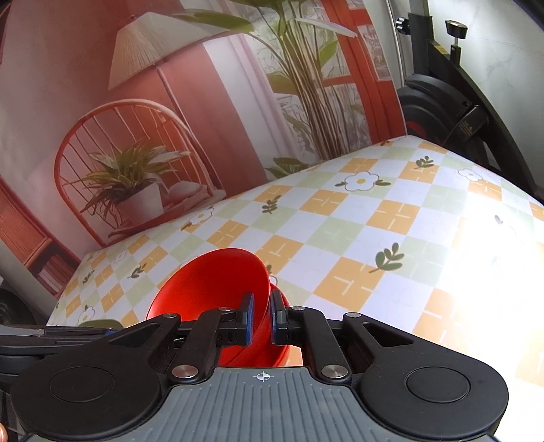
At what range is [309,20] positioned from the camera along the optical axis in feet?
1.320

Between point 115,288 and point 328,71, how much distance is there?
655 mm

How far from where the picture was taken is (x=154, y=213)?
0.656 m

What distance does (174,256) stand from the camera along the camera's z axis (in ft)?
1.421

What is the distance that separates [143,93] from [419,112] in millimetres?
718

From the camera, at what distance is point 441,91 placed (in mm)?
431

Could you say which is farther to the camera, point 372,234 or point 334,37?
point 334,37

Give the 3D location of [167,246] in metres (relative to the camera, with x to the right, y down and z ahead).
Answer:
(-0.180, 0.018, 0.473)

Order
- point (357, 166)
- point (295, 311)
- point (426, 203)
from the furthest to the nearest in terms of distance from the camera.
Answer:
point (357, 166)
point (426, 203)
point (295, 311)

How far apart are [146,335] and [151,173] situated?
59.9 centimetres

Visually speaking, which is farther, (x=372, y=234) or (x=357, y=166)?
(x=357, y=166)

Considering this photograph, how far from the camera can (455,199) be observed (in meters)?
0.261

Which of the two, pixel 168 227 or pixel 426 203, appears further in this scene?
pixel 168 227

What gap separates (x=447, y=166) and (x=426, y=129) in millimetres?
368

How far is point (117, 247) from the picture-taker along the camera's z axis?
0.586 metres

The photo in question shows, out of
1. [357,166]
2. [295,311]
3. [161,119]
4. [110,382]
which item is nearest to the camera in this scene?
[110,382]

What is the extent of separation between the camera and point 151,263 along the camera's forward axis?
45.2cm

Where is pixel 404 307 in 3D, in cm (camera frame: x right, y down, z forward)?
(13.3, 6.5, 20.4)

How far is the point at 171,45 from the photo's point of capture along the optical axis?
401mm

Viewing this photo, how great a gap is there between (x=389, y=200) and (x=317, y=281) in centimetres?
15.6

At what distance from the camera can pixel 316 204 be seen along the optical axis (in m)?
0.375

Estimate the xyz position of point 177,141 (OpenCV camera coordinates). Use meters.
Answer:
(-0.197, -0.227, 0.550)

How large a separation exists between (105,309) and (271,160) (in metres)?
0.499
